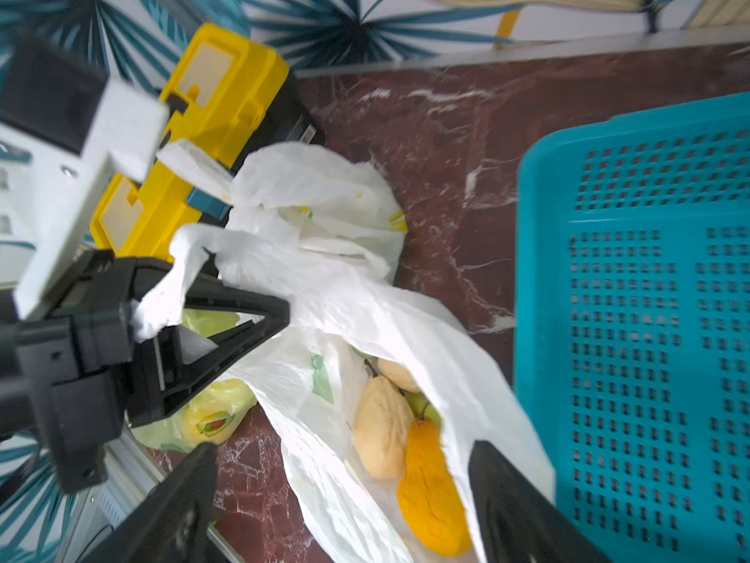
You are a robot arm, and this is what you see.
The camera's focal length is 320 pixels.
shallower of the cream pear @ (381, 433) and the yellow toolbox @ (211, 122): the cream pear
